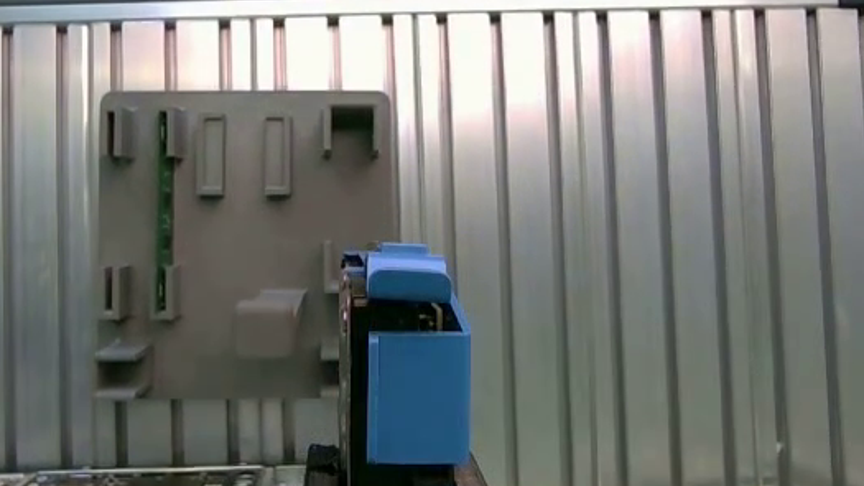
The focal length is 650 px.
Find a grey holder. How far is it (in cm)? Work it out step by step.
Pixel: (237, 195)
Opposite edges: (246, 93), (246, 396)
Span in pixels = 396 - 93 = 303 px
Actual span ≈ 21.3 cm
Depth = focal length * actual span / span in pixels = 650 * 21.3 / 303 = 45.7 cm
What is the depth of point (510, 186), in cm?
47.0
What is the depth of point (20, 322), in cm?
46.0
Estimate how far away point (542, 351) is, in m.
0.466
